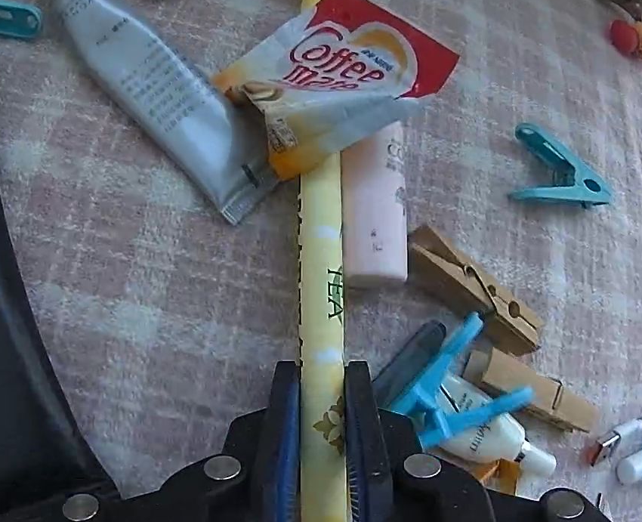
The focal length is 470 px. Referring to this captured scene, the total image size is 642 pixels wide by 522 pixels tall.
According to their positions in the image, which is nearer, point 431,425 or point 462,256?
point 431,425

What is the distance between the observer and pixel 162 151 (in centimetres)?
12.9

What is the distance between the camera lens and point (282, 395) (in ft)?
0.336

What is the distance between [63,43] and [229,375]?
0.394ft

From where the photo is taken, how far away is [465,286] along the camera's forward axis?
13.6cm

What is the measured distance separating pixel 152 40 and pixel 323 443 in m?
0.124

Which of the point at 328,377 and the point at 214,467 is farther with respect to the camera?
the point at 328,377

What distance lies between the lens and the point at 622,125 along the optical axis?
0.203m

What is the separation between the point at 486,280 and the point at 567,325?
54mm

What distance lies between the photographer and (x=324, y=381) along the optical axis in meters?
0.110

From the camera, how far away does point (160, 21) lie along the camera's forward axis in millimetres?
137

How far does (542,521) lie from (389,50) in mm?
124

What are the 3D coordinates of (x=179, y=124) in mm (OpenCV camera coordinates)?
(-41, -39, 126)

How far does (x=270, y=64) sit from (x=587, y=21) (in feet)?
0.698

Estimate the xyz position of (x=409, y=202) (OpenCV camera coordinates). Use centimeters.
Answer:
(2.9, -1.9, 15.0)

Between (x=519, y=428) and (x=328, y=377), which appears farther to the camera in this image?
(x=519, y=428)

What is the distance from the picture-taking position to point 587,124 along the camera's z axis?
191 millimetres

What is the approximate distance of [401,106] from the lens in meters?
0.117

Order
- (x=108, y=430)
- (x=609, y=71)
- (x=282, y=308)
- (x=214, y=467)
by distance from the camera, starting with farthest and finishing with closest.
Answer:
(x=609, y=71) → (x=282, y=308) → (x=108, y=430) → (x=214, y=467)

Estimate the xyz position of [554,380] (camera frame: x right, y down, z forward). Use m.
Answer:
(0.080, 0.041, 0.141)

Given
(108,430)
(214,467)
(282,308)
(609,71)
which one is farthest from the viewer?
(609,71)

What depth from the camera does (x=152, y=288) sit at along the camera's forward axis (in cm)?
12.1

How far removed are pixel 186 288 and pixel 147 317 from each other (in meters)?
0.014
